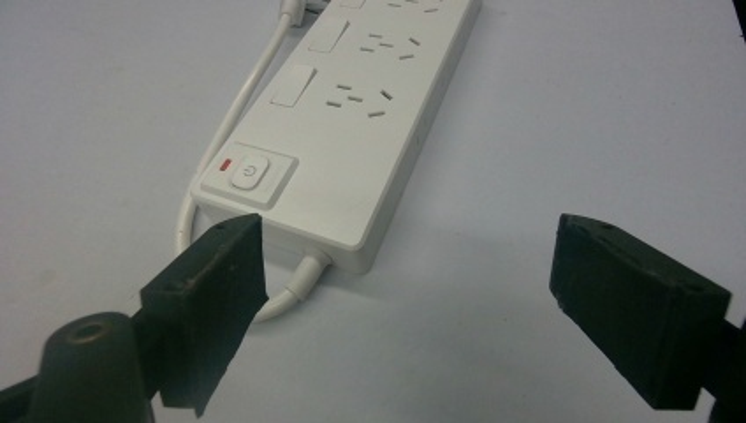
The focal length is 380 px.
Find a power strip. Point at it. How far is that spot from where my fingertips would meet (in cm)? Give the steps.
Where the fingertips would meet: pixel (402, 233), depth ≈ 11.2 cm
Power strip: pixel (312, 164), depth ≈ 17.4 cm
Ahead = object depth − fingertip depth = 17.4 − 11.2 = 6.2 cm
Right of the fingertips ≈ -3.6 cm
Down from the fingertips ≈ -2.7 cm
Distance = √(ahead² + right² + down²) = √(6.2² + (-3.6)² + (-2.7)²) = 7.7 cm
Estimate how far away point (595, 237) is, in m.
0.083
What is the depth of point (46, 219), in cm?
20.4
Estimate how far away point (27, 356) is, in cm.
16.5
